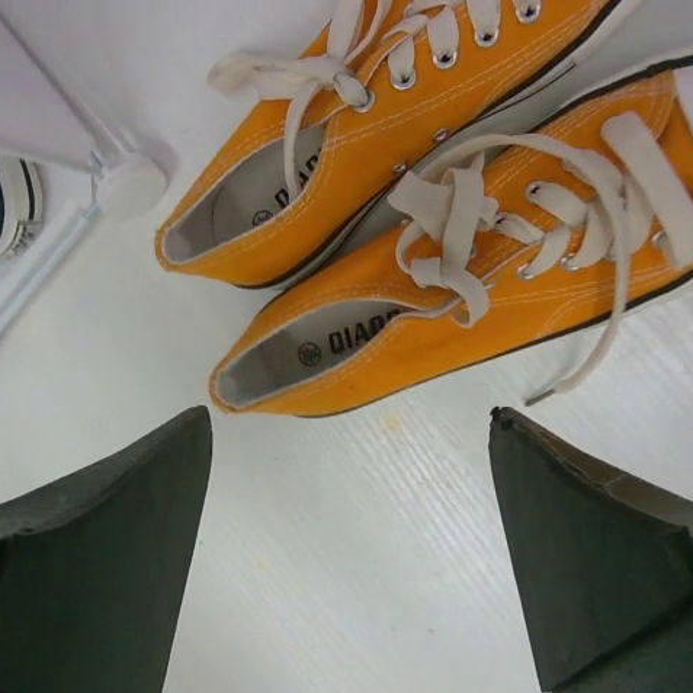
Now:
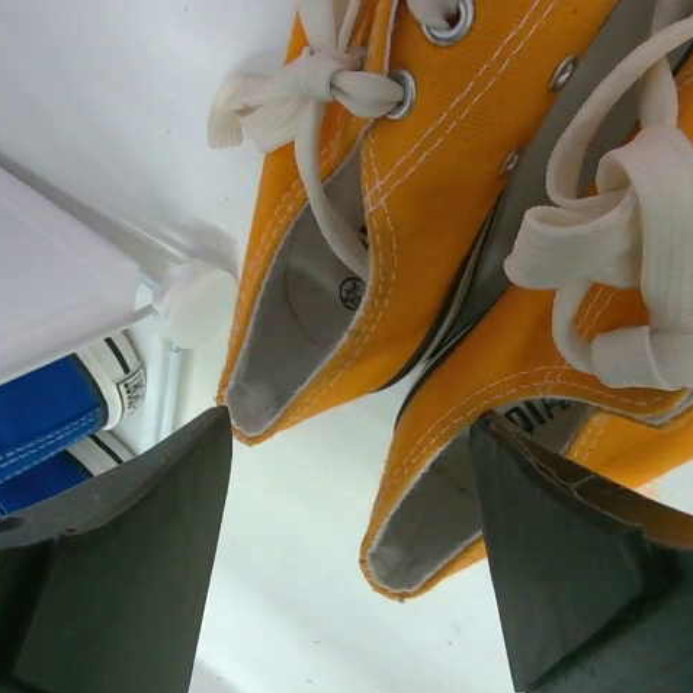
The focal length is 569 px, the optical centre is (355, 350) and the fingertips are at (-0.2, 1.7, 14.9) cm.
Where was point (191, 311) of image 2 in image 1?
[126, 190]
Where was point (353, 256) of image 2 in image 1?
[293, 178]
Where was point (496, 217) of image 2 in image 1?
[379, 200]
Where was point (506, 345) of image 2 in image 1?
[363, 267]
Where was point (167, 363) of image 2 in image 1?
[71, 228]
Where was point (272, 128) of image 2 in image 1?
[279, 86]
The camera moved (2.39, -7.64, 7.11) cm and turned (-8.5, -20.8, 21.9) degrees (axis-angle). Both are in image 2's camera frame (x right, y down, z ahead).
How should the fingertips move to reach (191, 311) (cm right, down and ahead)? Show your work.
Same point in image 1: (126, 190)
Lens distortion: small
Corrected for the turn = (126, 190) rotated by (8.5, 20.8, -21.9) degrees = (279, 171)
Parallax in y = 171 − 311 = -140 px
Pixels from centre = 171 − 350 = -179 px
Depth = (focal length × move down − pixels from centre × move ahead) / parallax = (569 × (-7.64) − (-179) × 7.11) / (-140) = (-4347.16 − (-1272.69)) / (-140) = -3074.47 / (-140) = 22.0 cm
Right of the camera = (x − centre x) × depth / focal length = (191 − 355) × 22.0 / 569 = -6.3 cm
Down from the camera = (y − centre y) × depth / focal length = (311 − 350) × 22.0 / 569 = -1.5 cm
From the fingertips = (right, down, depth) − fingertips = (-6.3, -1.5, 22.0) − (-0.2, 1.7, 14.9) = (-6.1, -3.2, 7.1) cm
If I closed now, would that point be between the fingertips? no
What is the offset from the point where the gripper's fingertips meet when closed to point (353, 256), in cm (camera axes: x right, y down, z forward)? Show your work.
Same point in image 1: (293, 178)
Lens distortion: small
Corrected for the turn = (293, 178) rotated by (8.5, 20.8, -21.9) degrees = (419, 79)
Parallax in y = 79 − 256 = -177 px
Pixels from centre = 79 − 350 = -271 px
Depth = (focal length × move down − pixels from centre × move ahead) / parallax = (569 × (-7.64) − (-271) × 7.11) / (-177) = (-4347.16 − (-1926.81)) / (-177) = -2420.35 / (-177) = 13.7 cm
Right of the camera = (x − centre x) × depth / focal length = (353 − 355) × 13.7 / 569 = 0.0 cm
Down from the camera = (y − centre y) × depth / focal length = (256 − 350) × 13.7 / 569 = -2.3 cm
From the fingertips = (right, down, depth) − fingertips = (0.0, -2.3, 13.7) − (-0.2, 1.7, 14.9) = (0.2, -4.0, -1.2) cm
If I closed now, would that point be between the fingertips? no
